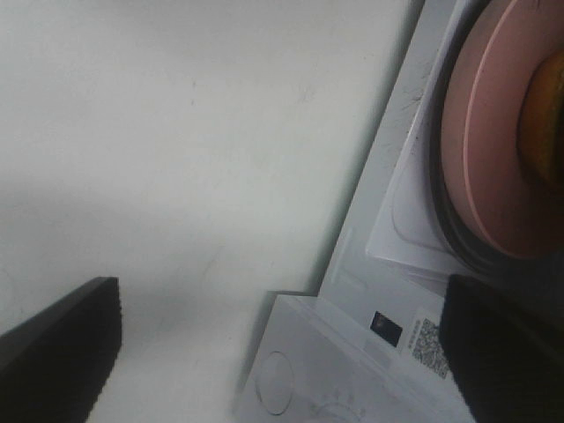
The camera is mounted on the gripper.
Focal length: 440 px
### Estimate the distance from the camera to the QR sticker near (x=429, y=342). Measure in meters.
approx. 0.200 metres

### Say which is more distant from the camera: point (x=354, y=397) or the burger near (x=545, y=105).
the burger near (x=545, y=105)

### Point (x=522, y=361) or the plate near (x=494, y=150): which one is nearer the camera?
point (x=522, y=361)

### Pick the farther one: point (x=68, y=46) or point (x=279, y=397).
point (x=279, y=397)

